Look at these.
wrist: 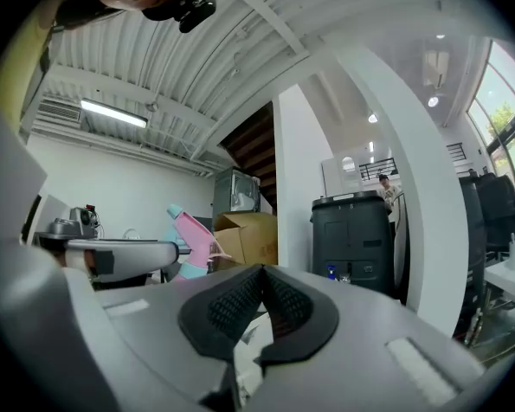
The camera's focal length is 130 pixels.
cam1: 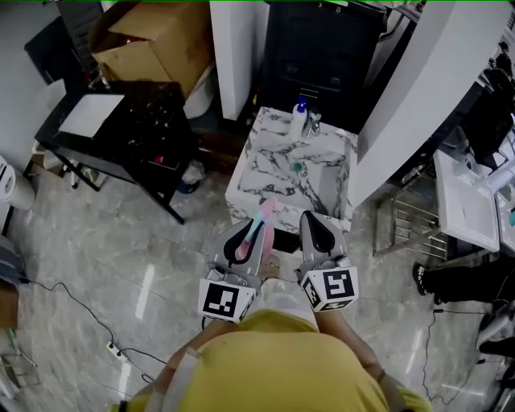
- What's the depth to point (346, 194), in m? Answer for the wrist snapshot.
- About 0.71 metres.
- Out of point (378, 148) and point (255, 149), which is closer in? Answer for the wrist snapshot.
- Point (255, 149).
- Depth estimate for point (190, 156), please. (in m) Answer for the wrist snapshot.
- About 2.78 metres.
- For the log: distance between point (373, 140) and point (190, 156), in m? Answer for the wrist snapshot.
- About 6.41 metres.
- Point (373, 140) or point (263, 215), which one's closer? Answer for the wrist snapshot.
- Point (263, 215).
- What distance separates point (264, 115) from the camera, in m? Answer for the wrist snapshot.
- About 1.69 metres.
